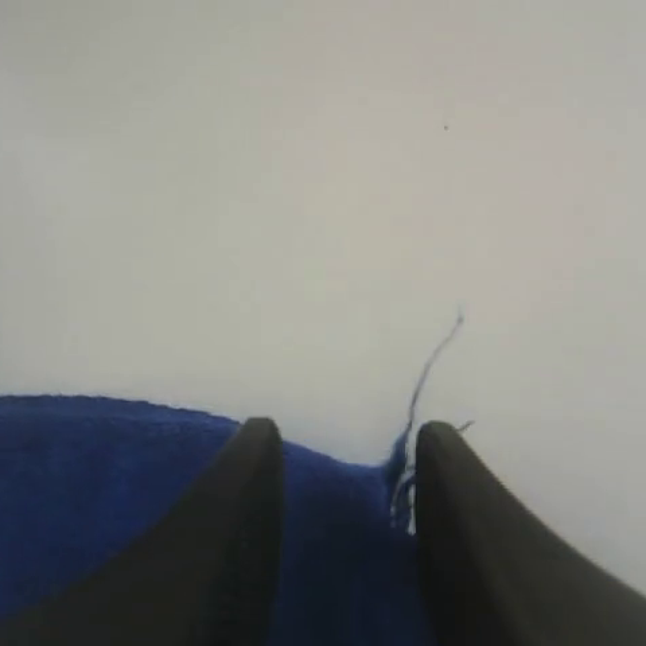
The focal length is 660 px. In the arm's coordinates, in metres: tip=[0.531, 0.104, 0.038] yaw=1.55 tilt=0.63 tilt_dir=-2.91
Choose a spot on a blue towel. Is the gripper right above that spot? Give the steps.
Blue towel: at (38, 487)
Spot straight below the gripper: (360, 469)
Offset right in the image ~ -0.070 m
Offset up in the image ~ -0.005 m
Image right, in the arm's axes = (cos(yaw), sin(yaw)) = (cos(1.55), sin(1.55)) = (0.021, 1.000)
Image up, in the arm's axes = (-sin(yaw), cos(yaw)) = (-1.000, 0.021)
Move = offset right * image right + offset up * image up = -0.070 * (0.021, 1.000) + (-0.005) * (-1.000, 0.021) = (0.004, -0.070) m
Goal = tip + move = (0.531, 0.104) + (0.004, -0.070) = (0.535, 0.034) m
Length of the move = sqrt(0.004**2 + (-0.070)**2) = 0.070 m
Lined up (within 0.02 m)? 0.070 >= 0.02, so no
